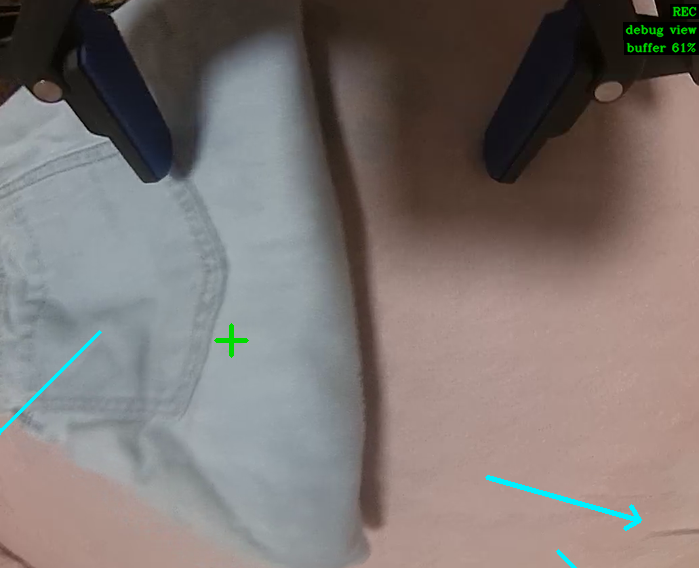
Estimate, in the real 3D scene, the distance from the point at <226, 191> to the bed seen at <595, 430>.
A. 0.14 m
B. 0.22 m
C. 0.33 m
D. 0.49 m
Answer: A.
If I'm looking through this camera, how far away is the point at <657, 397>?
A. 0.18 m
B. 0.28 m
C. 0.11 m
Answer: C.
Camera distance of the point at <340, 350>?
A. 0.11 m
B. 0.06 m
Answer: A.
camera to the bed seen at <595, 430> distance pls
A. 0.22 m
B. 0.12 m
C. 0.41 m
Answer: B.
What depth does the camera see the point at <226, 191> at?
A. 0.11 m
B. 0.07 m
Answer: A.
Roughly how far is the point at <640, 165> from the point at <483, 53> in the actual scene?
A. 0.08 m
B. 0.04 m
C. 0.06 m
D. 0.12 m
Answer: C.
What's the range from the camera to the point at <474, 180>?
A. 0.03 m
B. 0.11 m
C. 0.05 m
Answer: B.
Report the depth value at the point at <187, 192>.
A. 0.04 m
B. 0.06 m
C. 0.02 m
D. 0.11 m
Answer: D.
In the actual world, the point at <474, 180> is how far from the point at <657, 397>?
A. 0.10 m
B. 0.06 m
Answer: A.
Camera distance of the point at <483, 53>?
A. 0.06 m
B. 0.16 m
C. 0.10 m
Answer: C.
